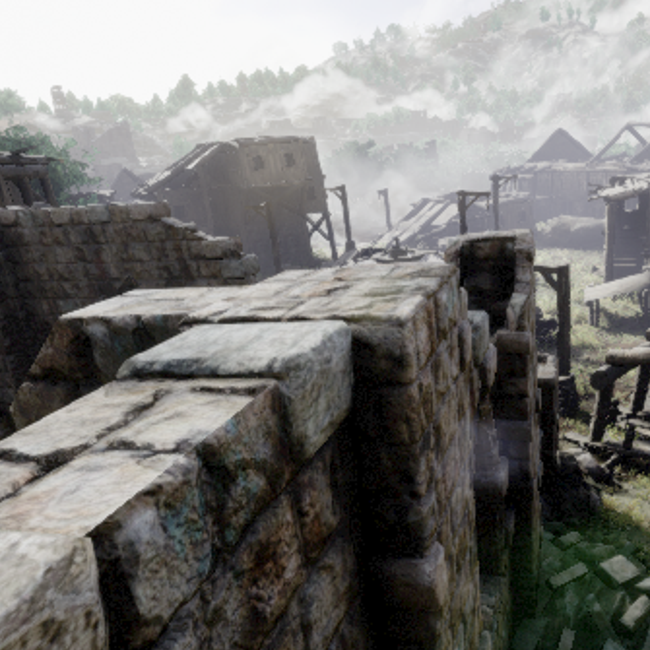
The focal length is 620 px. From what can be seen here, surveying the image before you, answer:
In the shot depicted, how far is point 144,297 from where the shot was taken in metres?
4.54

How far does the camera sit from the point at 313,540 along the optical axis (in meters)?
2.77

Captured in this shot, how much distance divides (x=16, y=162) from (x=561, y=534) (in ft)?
84.7

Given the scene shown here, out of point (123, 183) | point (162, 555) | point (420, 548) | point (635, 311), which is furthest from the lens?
point (123, 183)

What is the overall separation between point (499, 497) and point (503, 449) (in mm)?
1048

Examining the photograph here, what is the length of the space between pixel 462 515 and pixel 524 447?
15.8 feet

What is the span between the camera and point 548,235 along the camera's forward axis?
4718 centimetres

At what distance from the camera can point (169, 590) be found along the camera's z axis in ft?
6.26

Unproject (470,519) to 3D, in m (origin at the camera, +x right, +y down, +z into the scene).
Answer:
(1.08, 1.43, 4.38)

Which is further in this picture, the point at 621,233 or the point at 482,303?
the point at 621,233

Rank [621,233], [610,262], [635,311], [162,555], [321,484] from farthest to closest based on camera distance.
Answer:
1. [621,233]
2. [610,262]
3. [635,311]
4. [321,484]
5. [162,555]

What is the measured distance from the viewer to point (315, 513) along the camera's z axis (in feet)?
9.17

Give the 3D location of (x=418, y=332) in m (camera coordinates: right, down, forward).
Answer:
(0.49, 0.04, 3.14)

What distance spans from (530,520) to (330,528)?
696 cm

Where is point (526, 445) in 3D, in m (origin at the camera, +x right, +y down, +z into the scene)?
(2.91, 1.74, 8.51)

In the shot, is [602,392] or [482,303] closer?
[482,303]

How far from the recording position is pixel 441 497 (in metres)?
3.58

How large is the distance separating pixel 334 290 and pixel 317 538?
149cm

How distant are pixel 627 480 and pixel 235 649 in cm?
1518

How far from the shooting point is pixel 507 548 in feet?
27.3

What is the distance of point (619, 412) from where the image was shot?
17.8m

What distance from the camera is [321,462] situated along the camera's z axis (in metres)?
2.85

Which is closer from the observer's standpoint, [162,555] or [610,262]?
[162,555]
